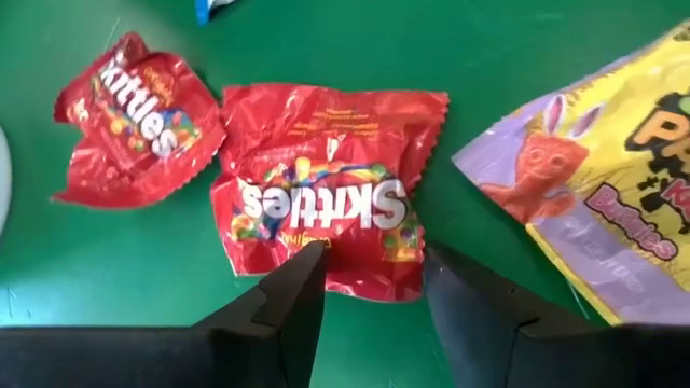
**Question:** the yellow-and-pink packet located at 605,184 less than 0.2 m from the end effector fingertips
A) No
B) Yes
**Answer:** B

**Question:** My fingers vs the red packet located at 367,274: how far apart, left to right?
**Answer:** 0.004 m left

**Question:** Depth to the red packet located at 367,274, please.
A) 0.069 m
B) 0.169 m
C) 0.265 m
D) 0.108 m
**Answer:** D

